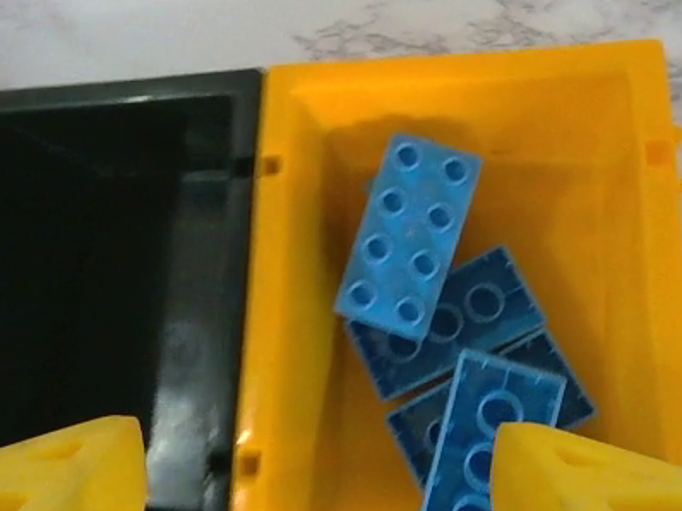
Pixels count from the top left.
As seen in the frame, should the yellow bin seen at (633, 79) be carried up or down to reach the blue legos? -> Down
The blue legos is fixed in place; which horizontal direction should the yellow bin seen at (633, 79) be shifted to reach it? -> Left
Is advancing the gripper 74 millimeters too little to take its fingertips up to the blue legos? Return a boolean. -> True
